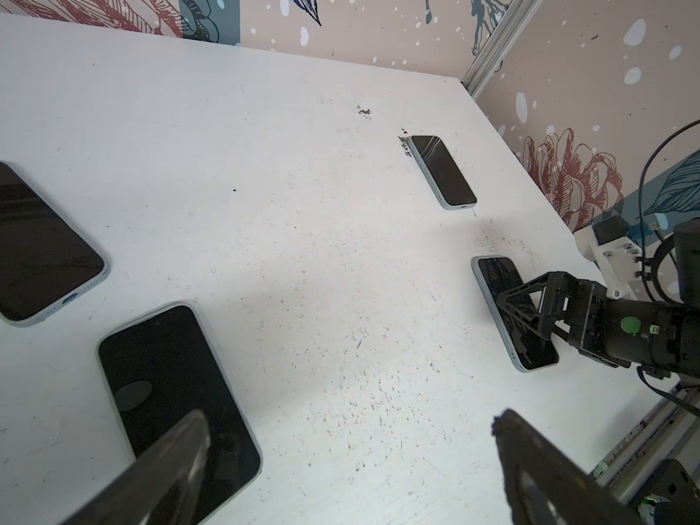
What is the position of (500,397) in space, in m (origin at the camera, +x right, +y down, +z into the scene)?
(0.173, 0.145, 0.342)

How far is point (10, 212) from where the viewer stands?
251mm

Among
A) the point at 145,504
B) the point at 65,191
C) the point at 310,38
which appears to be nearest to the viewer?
the point at 145,504

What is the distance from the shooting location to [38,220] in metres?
0.257

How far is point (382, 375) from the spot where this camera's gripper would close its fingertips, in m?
0.221

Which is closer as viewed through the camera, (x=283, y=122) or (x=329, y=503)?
(x=329, y=503)

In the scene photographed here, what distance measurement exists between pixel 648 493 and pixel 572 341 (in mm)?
211

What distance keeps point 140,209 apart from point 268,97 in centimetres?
25.8

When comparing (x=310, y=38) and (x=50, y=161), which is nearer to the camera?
(x=50, y=161)

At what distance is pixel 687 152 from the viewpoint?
1.499ft

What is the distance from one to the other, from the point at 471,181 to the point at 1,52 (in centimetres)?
66.0

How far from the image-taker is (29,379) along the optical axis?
216mm

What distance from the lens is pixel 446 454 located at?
29.2cm

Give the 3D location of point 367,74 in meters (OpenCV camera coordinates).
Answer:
(0.036, -0.356, 0.589)

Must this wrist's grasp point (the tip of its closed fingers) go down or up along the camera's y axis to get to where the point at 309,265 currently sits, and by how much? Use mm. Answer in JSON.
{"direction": "up", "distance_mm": 46}

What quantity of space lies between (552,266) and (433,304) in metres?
0.265

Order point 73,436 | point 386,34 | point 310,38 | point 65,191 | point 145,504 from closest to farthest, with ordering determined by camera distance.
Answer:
point 145,504 < point 73,436 < point 65,191 < point 310,38 < point 386,34

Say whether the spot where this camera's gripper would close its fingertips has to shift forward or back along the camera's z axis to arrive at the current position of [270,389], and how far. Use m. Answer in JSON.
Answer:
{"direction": "forward", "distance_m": 0.170}

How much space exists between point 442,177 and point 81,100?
1.619ft

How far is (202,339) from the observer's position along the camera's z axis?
0.843 feet

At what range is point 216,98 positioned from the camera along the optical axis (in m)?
0.415

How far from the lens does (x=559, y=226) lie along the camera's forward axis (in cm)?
56.0

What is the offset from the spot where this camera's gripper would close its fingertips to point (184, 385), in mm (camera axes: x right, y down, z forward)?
(-132, 43, 141)

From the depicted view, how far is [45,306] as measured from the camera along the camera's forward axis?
231 millimetres

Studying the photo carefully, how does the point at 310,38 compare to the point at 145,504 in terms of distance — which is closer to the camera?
the point at 145,504

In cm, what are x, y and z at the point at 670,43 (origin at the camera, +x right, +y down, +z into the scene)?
(49.7, -31.8, 45.1)

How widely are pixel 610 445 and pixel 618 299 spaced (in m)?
0.187
